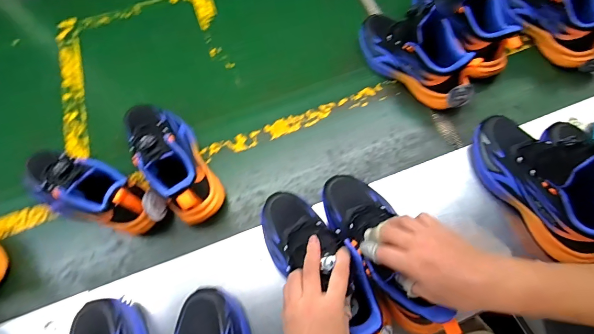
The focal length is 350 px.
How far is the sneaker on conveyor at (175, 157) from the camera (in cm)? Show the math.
Endpoints: (138, 105), (203, 222)
Physical size ≈ 21.9 cm
Apparent size = sqrt((203 - 138)^2 + (222 - 105)^2) = 134 px
Distance = focal length * physical size / apparent size = 350 * 21.9 / 134 = 57.2 cm
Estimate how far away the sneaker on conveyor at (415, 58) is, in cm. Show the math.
Endpoints: (363, 22), (471, 95)
Physical size ≈ 23.8 cm
Apparent size = sqrt((471 - 363)^2 + (95 - 22)^2) = 130 px
Distance = focal length * physical size / apparent size = 350 * 23.8 / 130 = 64.1 cm
